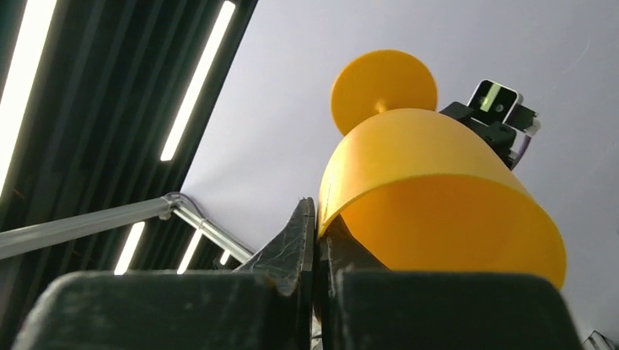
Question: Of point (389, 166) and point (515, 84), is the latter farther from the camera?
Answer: yes

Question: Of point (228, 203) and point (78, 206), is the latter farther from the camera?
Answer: yes

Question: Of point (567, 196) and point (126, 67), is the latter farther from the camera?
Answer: yes

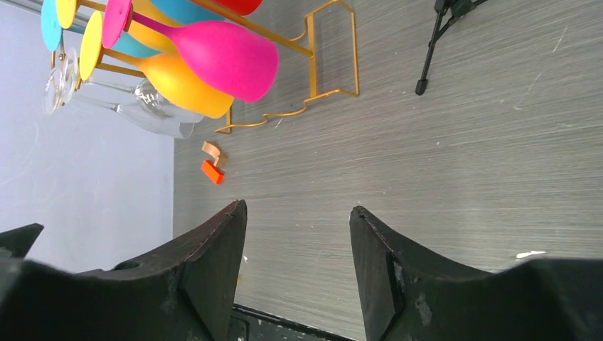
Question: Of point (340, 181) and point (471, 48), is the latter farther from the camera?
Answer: no

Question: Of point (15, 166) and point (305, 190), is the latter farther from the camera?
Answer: no

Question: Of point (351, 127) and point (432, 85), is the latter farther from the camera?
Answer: no

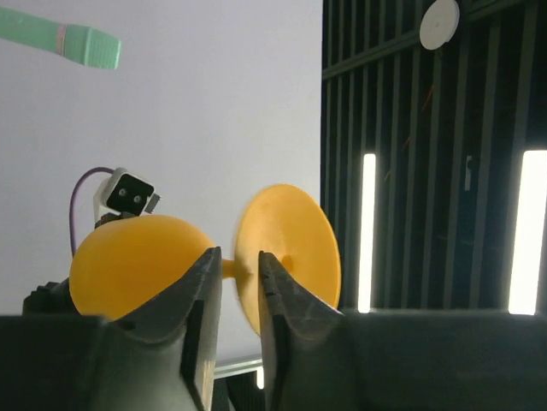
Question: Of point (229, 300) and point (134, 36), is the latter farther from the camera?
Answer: no

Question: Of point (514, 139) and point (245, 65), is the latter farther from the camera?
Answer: no

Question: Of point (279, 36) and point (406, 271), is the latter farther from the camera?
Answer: yes

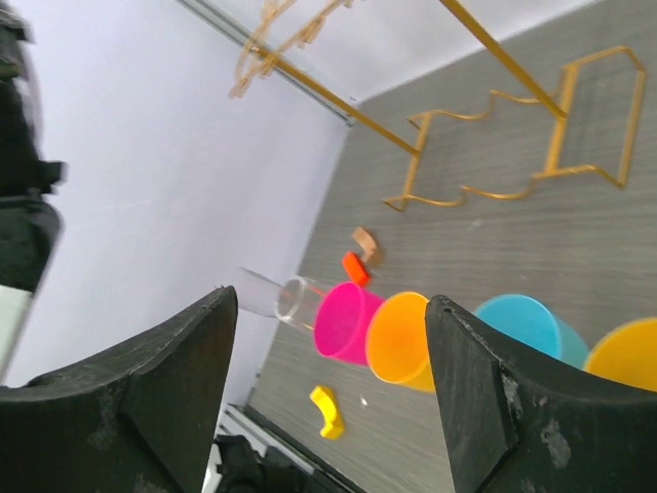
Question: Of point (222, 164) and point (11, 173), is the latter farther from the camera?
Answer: no

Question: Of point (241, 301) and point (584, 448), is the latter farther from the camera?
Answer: no

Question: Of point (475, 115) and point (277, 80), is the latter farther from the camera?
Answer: yes

